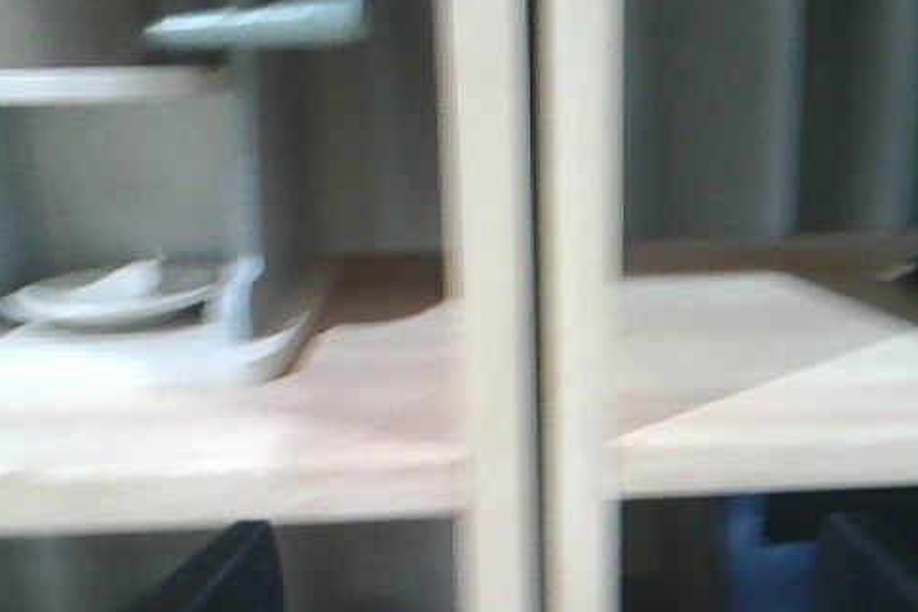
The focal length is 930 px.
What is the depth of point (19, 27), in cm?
36.5
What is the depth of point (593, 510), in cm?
27.5
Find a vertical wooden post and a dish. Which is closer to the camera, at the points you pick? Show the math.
Vertical wooden post: pixel (529, 390), depth ≈ 26.3 cm
Dish: pixel (114, 295), depth ≈ 42.0 cm
Depths: 26.3 < 42.0
Answer: vertical wooden post
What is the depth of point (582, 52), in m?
0.233
